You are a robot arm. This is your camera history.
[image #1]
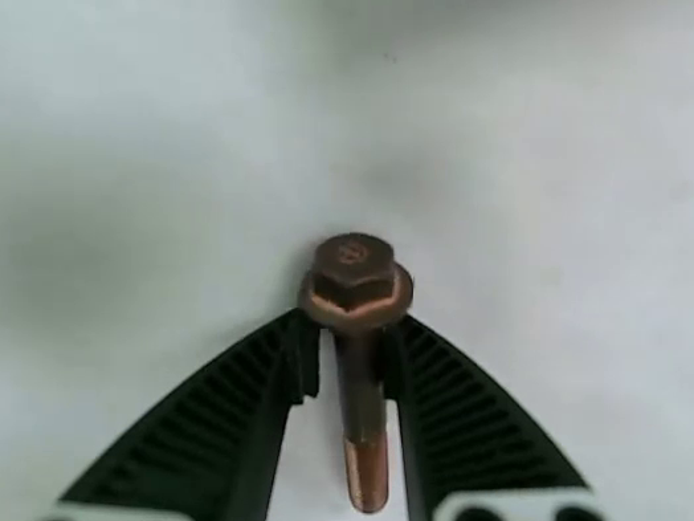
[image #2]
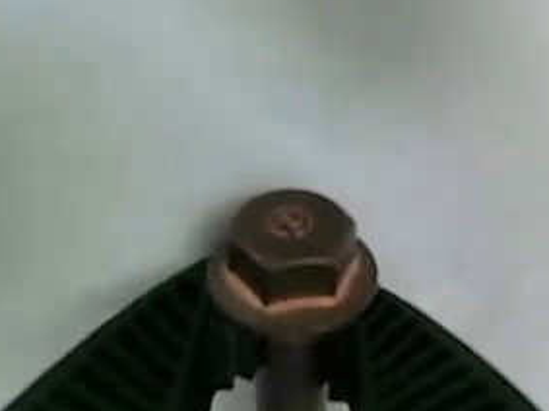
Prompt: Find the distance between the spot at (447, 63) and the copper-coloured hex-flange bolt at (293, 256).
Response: about 32 mm

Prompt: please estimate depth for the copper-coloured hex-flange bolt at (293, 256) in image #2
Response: about 114 mm

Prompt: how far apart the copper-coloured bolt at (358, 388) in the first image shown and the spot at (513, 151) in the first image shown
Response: about 58 mm

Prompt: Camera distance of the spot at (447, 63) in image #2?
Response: about 112 mm

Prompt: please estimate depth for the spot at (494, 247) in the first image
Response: about 123 mm

